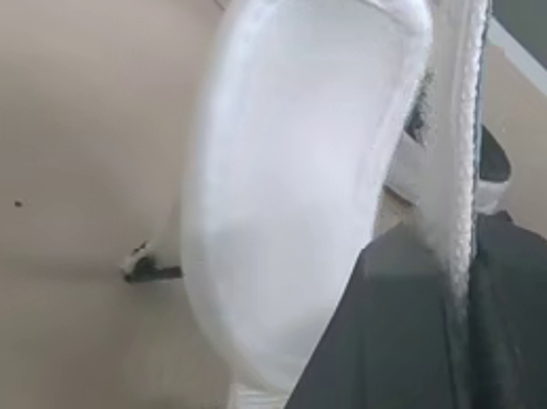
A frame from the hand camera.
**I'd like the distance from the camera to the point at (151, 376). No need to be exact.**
8 in

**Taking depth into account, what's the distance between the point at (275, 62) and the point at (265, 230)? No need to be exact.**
1 in

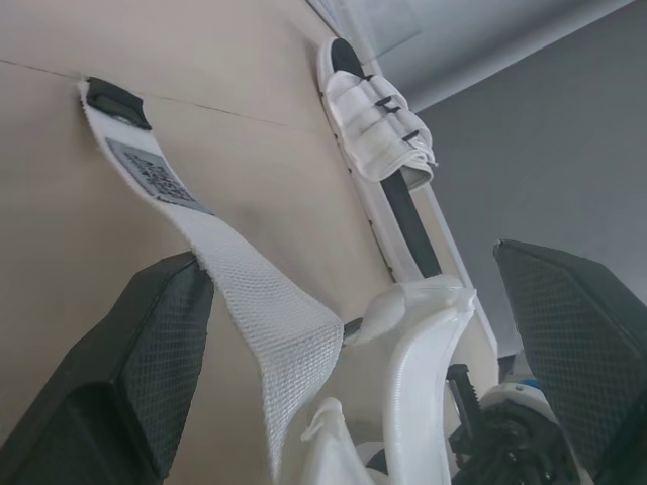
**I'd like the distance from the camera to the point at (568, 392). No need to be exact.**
3 in

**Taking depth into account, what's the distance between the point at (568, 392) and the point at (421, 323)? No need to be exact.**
2 in

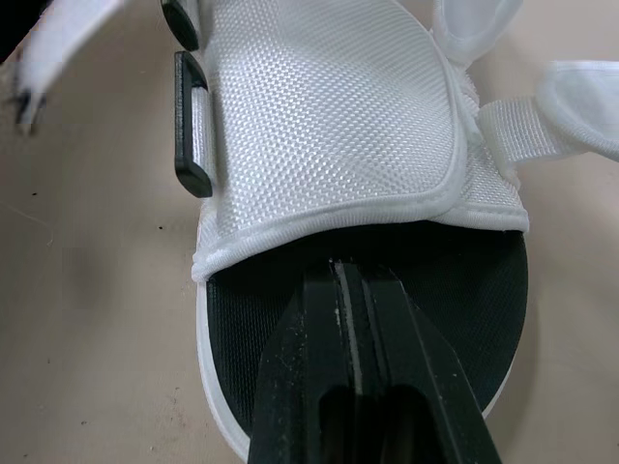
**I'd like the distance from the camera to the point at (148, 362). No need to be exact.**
4 in

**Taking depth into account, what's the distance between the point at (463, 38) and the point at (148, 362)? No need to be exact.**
5 in

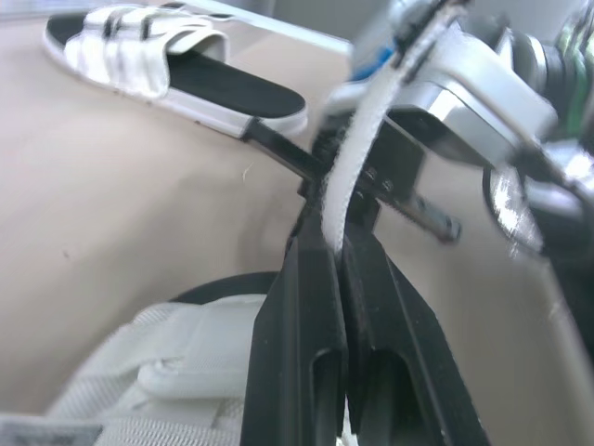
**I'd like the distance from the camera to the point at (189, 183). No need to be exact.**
11 in

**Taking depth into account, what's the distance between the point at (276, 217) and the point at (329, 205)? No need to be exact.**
7 in

